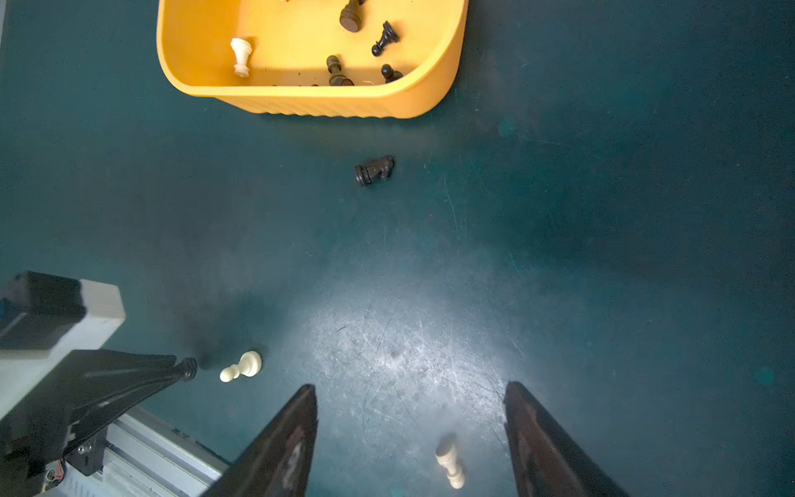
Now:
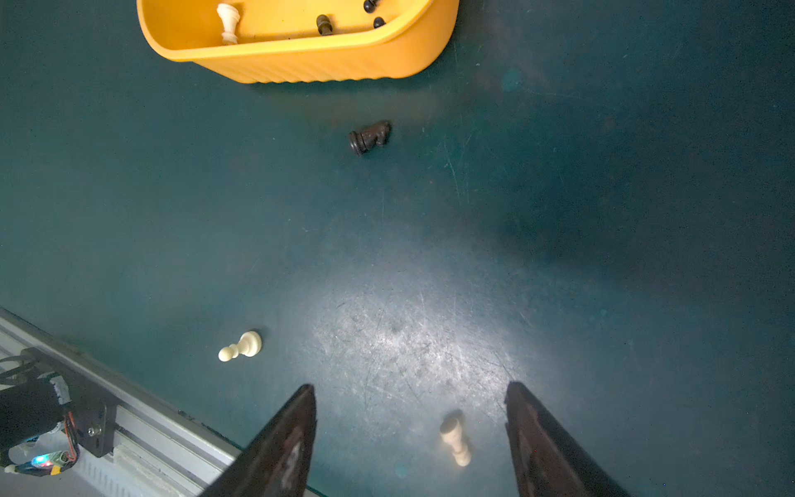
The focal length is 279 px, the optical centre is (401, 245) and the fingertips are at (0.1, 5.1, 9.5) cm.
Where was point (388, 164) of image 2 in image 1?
[390, 196]
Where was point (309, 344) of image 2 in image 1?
[309, 366]
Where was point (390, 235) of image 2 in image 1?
[391, 263]
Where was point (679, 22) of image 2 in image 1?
[656, 86]
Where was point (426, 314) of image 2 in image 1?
[424, 339]
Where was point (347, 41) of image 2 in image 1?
[360, 92]
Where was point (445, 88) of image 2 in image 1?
[446, 130]
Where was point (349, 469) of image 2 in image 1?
[346, 489]
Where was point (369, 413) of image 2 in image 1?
[366, 435]
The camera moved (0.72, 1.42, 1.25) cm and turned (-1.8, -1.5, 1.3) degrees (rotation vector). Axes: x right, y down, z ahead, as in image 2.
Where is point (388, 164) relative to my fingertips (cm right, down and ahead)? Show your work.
Match in image 1: (390, 196)
Lens distortion: small, but non-square pixels can throw off triangulation
Depth by eye ≈ 22.5 cm
Right of the camera ≈ -1.1 cm
Down from the camera ≈ -6.1 cm
From the fingertips = (right, down, depth) - fingertips = (-1.1, -6.1, 22.5) - (0.1, 5.1, 9.5) = (-1.2, -11.2, 13.0) cm
If I closed now, would that point be between the fingertips? no
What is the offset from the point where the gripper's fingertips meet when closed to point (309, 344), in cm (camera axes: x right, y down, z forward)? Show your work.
Match in image 1: (309, 366)
Lens distortion: small, but non-square pixels can throw off triangulation
Depth by eye ≈ 24.9 cm
Right of the camera ≈ -8.2 cm
Down from the camera ≈ 8.3 cm
From the fingertips = (right, down, depth) - fingertips = (-8.2, 8.3, 24.9) - (0.1, 5.1, 9.5) = (-8.3, 3.2, 15.4) cm
If I closed now, would that point be between the fingertips? no
